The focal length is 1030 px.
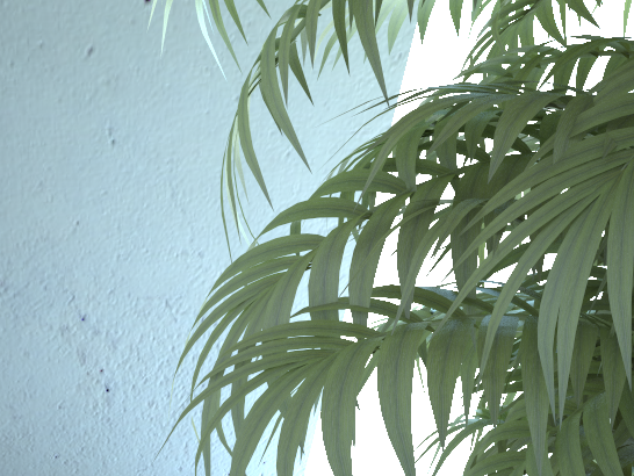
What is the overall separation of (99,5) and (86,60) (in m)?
0.09

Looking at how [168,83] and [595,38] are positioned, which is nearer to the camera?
[595,38]

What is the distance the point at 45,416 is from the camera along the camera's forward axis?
200 centimetres

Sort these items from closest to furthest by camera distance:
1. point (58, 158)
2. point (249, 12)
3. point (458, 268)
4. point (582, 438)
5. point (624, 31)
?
point (458, 268) → point (582, 438) → point (624, 31) → point (249, 12) → point (58, 158)

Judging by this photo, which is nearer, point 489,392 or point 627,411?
point 489,392

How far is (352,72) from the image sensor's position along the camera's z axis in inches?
62.5

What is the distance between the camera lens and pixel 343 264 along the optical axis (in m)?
1.89

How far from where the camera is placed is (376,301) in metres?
0.51

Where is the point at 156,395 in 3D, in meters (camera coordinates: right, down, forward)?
(-0.31, 0.31, 2.03)

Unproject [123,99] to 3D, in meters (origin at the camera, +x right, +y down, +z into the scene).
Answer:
(-0.29, -0.21, 1.53)

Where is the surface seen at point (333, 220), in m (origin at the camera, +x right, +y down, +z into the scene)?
(0.03, -0.03, 1.80)

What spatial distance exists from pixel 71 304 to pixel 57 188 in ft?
0.88

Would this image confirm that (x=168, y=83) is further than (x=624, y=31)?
Yes

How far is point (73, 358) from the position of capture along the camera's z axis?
6.24ft

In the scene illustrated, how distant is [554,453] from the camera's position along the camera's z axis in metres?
0.68

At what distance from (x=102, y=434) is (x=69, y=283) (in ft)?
1.44

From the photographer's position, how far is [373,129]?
168 cm

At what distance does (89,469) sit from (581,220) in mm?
1874

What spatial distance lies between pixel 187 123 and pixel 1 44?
0.98 ft

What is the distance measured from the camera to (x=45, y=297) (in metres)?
1.78

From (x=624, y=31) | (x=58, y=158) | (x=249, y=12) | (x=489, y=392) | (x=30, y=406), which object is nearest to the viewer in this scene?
(x=489, y=392)

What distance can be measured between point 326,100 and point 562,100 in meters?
1.12

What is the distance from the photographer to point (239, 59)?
5.01ft
